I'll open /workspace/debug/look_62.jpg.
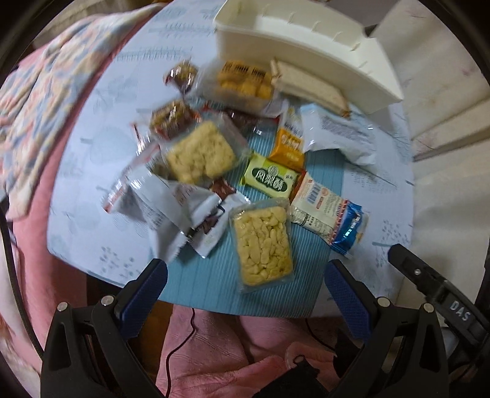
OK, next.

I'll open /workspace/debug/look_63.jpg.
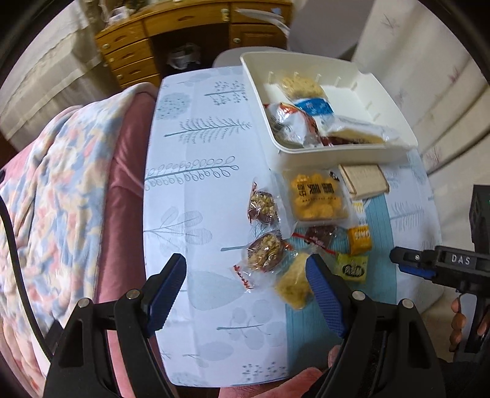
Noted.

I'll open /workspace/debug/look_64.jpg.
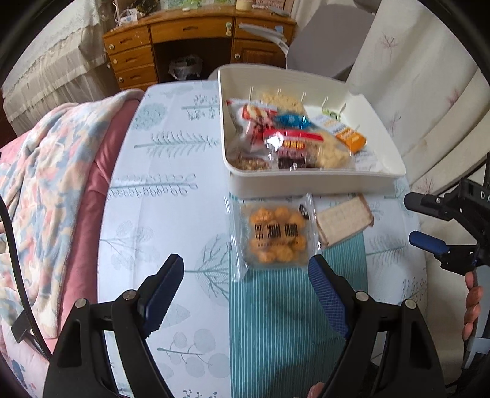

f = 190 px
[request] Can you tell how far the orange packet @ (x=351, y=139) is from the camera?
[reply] 27.2 centimetres.
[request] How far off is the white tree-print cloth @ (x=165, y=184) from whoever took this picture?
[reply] 27.2 centimetres.
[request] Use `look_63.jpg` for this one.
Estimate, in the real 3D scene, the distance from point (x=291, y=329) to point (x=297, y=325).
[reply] 1.1 centimetres.
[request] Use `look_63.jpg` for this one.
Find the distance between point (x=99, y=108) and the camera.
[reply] 47.6 centimetres.
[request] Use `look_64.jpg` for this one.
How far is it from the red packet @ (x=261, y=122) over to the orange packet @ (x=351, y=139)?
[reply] 15.9 centimetres.
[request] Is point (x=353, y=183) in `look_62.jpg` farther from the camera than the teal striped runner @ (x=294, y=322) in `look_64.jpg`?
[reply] Yes.
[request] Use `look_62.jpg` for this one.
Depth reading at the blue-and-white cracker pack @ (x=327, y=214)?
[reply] 24.0 centimetres.
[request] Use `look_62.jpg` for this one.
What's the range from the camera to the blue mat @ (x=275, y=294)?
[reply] 25.0 centimetres.
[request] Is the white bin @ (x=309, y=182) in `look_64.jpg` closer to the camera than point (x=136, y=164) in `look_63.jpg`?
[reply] Yes.
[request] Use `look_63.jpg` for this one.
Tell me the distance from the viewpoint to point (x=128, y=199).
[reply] 46.8 centimetres.
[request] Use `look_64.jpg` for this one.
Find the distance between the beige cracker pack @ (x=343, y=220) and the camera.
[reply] 25.9 centimetres.
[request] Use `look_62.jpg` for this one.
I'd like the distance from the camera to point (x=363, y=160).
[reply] 23.0 centimetres.
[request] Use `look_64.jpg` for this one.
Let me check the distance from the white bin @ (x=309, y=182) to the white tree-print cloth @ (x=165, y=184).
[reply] 20.9 centimetres.
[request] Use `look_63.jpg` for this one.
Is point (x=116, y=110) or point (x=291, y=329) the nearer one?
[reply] Point (x=291, y=329).
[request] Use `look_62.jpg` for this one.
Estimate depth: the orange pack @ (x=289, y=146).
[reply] 21.7 centimetres.
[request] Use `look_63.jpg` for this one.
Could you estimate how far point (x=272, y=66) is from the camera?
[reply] 30.3 centimetres.
